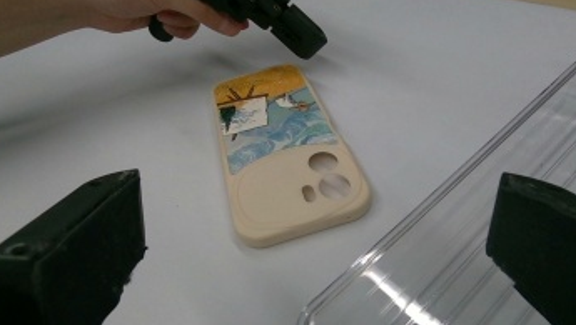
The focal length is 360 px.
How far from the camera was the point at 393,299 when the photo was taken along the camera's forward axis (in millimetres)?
175

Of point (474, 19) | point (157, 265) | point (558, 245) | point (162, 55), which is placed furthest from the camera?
point (162, 55)

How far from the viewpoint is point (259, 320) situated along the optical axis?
17.6 cm

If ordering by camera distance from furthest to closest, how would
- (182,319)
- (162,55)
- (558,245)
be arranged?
(162,55) → (182,319) → (558,245)

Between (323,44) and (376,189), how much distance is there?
130mm

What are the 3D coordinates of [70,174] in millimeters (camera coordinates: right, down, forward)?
(-168, 9, 274)

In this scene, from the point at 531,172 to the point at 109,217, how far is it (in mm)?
226

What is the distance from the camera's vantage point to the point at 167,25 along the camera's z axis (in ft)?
0.973

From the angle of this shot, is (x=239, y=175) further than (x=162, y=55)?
No

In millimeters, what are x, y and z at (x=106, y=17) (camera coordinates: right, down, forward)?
(-147, -117, 285)

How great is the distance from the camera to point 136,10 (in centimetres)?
27.5

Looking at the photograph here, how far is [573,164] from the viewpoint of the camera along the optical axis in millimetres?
212

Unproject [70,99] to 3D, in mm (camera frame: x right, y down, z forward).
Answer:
(-218, -64, 356)

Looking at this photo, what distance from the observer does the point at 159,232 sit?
8.77 inches

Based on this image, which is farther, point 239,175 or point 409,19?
point 409,19

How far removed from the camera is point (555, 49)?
0.290m

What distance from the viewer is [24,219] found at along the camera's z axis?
9.78 inches

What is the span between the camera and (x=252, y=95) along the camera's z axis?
0.944 feet

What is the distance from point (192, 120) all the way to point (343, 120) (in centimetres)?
12.2

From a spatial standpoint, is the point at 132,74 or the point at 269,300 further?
the point at 132,74

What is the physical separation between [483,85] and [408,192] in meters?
0.120

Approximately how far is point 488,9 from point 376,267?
29.8 cm

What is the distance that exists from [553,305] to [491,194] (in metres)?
0.146
